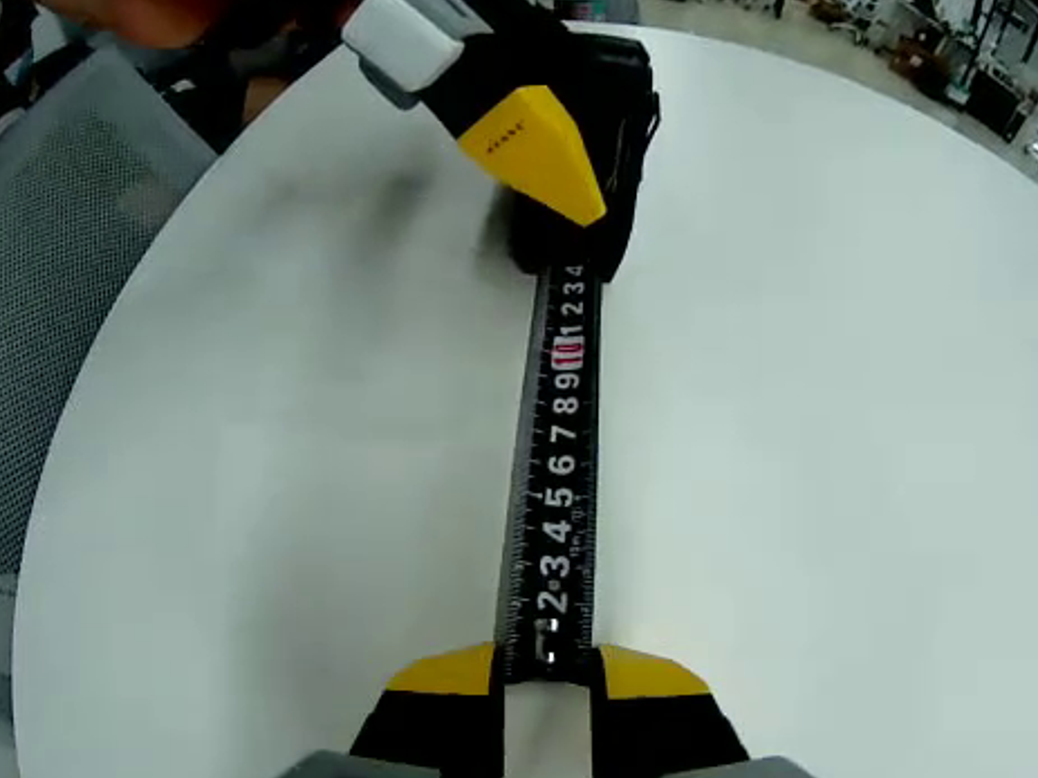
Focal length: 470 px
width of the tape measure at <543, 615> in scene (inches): 0.9
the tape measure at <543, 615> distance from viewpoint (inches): 4.6
